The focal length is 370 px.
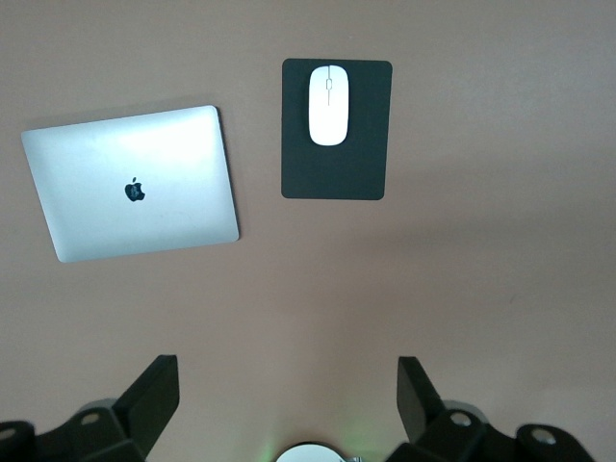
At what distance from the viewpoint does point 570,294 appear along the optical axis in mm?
646

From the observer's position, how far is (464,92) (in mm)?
565

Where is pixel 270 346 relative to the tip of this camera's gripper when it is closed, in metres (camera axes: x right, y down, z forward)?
(-0.061, 0.137, 0.499)

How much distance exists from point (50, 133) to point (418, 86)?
1.860 feet

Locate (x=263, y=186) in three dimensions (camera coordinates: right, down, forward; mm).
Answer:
(-76, -78, 596)

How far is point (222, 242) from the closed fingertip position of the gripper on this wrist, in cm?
46.7

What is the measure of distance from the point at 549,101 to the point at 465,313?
1.200 feet

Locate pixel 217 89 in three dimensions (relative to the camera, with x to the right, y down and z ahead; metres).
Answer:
(-0.142, -0.219, 0.561)

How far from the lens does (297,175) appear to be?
1.943 feet

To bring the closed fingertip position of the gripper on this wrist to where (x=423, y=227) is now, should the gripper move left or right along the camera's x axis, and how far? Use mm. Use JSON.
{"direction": "right", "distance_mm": 195}

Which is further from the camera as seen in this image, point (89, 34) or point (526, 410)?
point (526, 410)

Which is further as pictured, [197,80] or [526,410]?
[526,410]

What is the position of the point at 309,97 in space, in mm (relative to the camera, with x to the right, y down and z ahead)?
(-2, -201, 545)

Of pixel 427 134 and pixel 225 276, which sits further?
pixel 225 276

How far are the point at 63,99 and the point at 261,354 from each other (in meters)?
0.520

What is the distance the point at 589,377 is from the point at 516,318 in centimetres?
19.5

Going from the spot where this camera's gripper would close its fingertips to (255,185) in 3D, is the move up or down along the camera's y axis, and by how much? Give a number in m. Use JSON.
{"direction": "up", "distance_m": 0.142}

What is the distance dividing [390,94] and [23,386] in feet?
2.684

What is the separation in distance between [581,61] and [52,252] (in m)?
0.890

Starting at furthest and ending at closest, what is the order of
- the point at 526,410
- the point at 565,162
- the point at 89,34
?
the point at 526,410 → the point at 565,162 → the point at 89,34

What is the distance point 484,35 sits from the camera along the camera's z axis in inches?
21.51

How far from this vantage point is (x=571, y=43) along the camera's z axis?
0.550 meters

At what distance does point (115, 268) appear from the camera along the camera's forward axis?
625mm

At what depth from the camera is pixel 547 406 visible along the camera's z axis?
2.294ft

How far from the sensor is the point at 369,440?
0.712 m

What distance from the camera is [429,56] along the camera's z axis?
21.75 inches

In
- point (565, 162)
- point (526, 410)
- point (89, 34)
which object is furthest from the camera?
point (526, 410)
